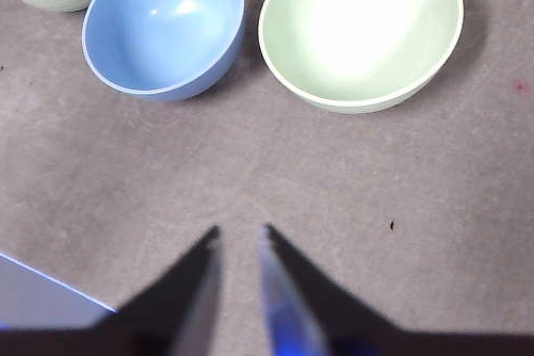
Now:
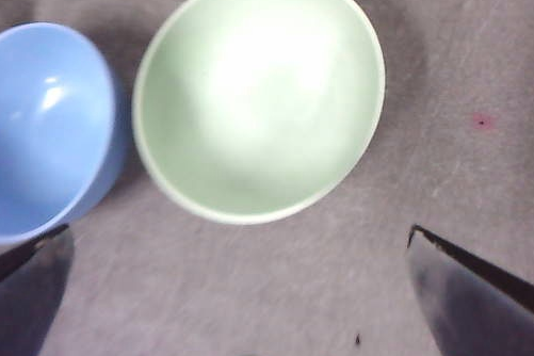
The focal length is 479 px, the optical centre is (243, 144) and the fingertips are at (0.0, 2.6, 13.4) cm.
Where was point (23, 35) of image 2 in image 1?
out of view
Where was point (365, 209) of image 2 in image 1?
[416, 134]
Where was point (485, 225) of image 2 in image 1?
[509, 158]
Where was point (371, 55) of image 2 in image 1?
[451, 14]
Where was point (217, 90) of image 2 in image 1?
[316, 27]
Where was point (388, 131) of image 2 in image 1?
[446, 82]
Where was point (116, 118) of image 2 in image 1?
[241, 25]
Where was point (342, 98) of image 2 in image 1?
[417, 47]
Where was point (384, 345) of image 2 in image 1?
[412, 231]
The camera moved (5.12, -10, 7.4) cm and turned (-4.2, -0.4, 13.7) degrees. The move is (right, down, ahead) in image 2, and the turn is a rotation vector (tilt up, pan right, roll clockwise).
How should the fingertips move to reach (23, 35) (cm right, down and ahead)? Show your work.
Same point in image 1: out of view, so can't triangulate
Estimated depth ≈ 31.7 cm
Right of the camera ≈ -14.4 cm
Down from the camera ≈ -7.1 cm
Offset = (right, down, depth) − fingertips = (-14.4, -7.1, 31.7) − (0.0, 2.6, 13.4) = (-14.4, -9.7, 18.3) cm
Between the fingers? no
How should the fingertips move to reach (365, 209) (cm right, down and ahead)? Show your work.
Same point in image 1: (416, 134)
Lens distortion: small
With the camera's turn undone = (416, 134) rotated by (4.2, 0.4, -13.7) degrees = (409, 57)
Shift in y = 57 − 209 = -152 px
Pixels from centre = 57 − 144 = -87 px
Depth = (focal length × move down − pixels from centre × move ahead) / shift = (479 × (-10) − (-87) × 7.4) / (-152) = (-4790 − (-643.8)) / (-152) = -4146.2 / (-152) = 27.3 cm
Right of the camera = (x − centre x) × depth / focal length = (365 − 243) × 27.3 / 479 = 7.0 cm
Down from the camera = (y − centre y) × depth / focal length = (209 − 144) × 27.3 / 479 = 3.7 cm
Offset = (right, down, depth) − fingertips = (7.0, 3.7, 27.3) − (0.0, 2.6, 13.4) = (7.0, 1.1, 13.9) cm
Between the fingers? no
